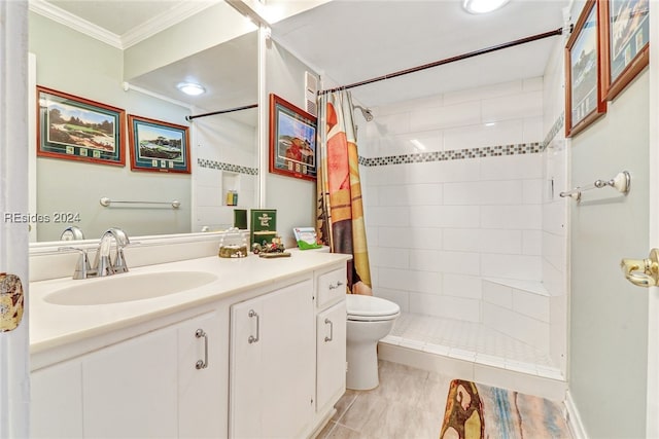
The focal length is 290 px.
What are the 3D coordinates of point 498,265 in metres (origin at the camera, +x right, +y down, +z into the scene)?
(1.49, 0.41, 2.56)

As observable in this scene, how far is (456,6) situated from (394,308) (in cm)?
177

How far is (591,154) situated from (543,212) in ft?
4.08

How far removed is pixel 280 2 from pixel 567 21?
1630 mm

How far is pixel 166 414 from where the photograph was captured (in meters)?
0.72

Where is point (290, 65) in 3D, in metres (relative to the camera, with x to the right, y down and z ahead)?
(-0.26, -1.06, 2.00)

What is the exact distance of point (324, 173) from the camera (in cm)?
213

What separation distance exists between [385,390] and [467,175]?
76.3 inches

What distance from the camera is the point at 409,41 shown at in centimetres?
193

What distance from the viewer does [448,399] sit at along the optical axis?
1.67m

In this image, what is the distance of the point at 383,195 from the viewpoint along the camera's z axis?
305 cm

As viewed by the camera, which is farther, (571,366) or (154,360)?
(571,366)

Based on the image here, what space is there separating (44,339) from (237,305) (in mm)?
463

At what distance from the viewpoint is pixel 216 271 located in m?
1.15

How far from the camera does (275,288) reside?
1087 millimetres

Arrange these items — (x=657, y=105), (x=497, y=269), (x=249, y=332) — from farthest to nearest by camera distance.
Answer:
(x=497, y=269) > (x=249, y=332) > (x=657, y=105)

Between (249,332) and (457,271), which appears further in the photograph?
(457,271)

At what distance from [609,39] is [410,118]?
6.26 feet

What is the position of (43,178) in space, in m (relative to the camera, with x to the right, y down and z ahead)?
(-0.93, -0.13, 0.95)

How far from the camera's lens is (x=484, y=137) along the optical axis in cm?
260

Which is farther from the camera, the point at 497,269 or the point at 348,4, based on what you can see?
the point at 497,269

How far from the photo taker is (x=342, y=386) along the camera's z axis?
1.54m

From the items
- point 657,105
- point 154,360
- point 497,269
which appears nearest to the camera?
point 657,105
